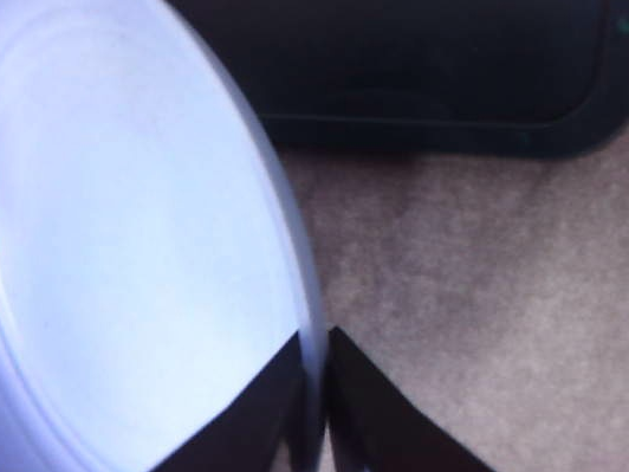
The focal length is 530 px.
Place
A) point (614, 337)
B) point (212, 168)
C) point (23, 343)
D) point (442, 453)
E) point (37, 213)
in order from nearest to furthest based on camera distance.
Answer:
1. point (442, 453)
2. point (212, 168)
3. point (614, 337)
4. point (37, 213)
5. point (23, 343)

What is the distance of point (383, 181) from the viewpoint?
0.652 ft

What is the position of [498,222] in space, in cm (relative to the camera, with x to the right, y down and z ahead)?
(6.2, -0.4, 17.9)

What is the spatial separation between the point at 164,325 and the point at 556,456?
5.12 inches

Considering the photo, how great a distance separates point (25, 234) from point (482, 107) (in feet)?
0.556

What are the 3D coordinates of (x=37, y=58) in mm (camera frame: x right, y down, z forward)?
(-86, -55, 166)

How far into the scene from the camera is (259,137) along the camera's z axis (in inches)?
3.99

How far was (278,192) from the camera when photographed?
9.9 centimetres

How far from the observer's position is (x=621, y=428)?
6.42 inches

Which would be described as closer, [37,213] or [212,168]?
[212,168]

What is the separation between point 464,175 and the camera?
0.184 metres

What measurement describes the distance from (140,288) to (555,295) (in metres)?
0.131

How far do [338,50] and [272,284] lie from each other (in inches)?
4.25

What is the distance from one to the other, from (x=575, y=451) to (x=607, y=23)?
0.429 feet

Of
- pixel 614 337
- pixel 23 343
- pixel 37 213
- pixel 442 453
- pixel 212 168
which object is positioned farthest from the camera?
pixel 23 343

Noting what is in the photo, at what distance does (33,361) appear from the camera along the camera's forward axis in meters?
0.211

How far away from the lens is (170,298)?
0.527 feet

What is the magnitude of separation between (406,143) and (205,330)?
9.4 cm

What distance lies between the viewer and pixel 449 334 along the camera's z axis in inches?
7.43

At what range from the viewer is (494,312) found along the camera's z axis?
181 millimetres

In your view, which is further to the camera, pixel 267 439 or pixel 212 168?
pixel 212 168

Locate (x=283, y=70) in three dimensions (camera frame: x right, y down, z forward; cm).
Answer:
(-1.3, -6.8, 21.5)

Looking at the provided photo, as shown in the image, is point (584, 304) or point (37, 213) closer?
point (584, 304)
